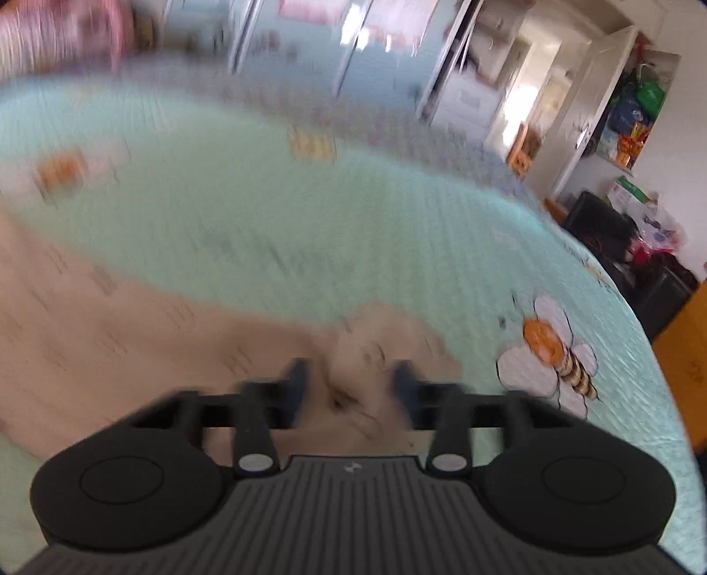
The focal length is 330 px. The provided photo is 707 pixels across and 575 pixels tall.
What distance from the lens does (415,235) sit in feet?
1.236

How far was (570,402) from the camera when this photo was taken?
24.3 cm

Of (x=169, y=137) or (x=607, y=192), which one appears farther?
(x=607, y=192)

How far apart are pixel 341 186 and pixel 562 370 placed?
344 mm

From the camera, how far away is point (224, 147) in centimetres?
41.8

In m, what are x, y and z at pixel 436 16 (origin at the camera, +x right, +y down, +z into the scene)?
(0.493, -1.680, 1.459)

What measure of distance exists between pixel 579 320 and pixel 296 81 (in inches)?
82.60

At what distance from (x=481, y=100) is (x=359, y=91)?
77.8cm

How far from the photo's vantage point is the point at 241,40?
1603 millimetres

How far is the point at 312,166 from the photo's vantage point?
17.55 inches

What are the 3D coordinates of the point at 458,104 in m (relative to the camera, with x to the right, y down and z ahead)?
(0.640, -1.172, 1.775)

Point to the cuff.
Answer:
[366, 349]

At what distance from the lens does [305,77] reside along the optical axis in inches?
69.83

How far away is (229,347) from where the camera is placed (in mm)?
156

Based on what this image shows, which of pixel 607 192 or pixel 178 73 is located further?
pixel 607 192

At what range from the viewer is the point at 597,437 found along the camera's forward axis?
5.4cm

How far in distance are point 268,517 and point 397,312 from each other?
0.740ft
